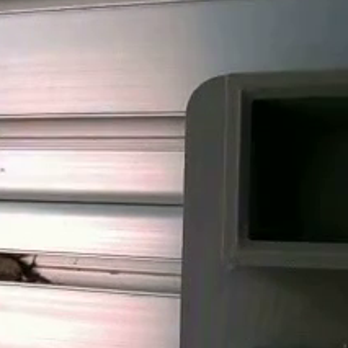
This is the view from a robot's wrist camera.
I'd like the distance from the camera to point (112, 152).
The camera is 204mm from point (112, 152).
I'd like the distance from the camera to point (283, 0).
The camera is 190mm from point (283, 0).
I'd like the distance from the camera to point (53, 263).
The camera is 207mm from point (53, 263).
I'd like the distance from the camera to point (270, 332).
The camera is 175mm from point (270, 332).
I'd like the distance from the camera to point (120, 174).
The camera is 203mm from point (120, 174).
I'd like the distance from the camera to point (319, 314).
The camera is 175mm from point (319, 314).
